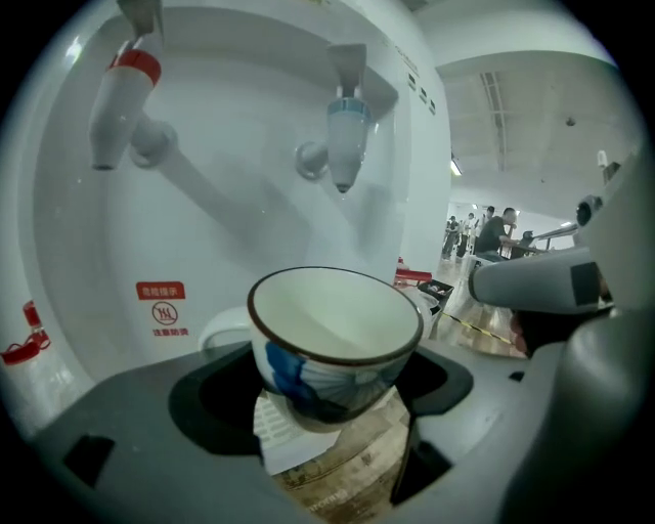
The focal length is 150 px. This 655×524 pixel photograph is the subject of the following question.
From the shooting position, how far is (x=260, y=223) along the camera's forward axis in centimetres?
8.9

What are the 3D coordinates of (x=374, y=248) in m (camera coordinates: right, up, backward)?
(0.043, 0.013, -0.139)

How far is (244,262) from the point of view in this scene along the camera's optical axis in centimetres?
8.9

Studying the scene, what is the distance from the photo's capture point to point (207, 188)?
66 millimetres

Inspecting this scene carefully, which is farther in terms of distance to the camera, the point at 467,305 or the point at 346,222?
the point at 467,305

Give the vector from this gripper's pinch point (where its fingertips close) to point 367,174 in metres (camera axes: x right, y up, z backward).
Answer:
(0.027, 0.130, -0.012)

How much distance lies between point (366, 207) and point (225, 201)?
109 mm

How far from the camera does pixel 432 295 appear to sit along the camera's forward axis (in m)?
0.913

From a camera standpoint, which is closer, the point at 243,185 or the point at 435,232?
the point at 243,185

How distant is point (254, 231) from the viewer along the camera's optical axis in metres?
0.088

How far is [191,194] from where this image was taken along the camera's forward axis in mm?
62

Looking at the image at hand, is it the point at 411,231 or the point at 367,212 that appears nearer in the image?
the point at 367,212

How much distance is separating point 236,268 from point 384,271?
4.87 inches

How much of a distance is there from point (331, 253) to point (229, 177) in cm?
8.8

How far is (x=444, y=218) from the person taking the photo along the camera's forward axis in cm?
99.5

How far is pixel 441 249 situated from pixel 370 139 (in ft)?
4.389

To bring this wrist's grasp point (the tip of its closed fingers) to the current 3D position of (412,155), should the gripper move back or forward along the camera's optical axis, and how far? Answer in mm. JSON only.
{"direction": "forward", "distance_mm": 460}

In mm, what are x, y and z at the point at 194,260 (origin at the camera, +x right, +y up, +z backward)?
(-75, 1, -71)

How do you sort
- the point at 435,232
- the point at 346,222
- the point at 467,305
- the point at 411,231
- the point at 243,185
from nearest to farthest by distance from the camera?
the point at 243,185 < the point at 346,222 < the point at 411,231 < the point at 435,232 < the point at 467,305

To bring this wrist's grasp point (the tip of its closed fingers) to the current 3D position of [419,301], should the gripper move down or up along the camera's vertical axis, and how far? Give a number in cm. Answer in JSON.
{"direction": "down", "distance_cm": 5.9}

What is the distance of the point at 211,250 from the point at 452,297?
2.041 meters

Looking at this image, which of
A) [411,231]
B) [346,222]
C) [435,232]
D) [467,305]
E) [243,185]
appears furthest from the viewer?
[467,305]

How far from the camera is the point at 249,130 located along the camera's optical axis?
2.71 inches

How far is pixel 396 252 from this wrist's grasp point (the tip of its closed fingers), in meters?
0.091

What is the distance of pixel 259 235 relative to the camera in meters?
0.090

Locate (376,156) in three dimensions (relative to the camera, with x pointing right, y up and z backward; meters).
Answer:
(0.042, 0.093, -0.116)

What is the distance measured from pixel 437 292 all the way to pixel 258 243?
1176 mm
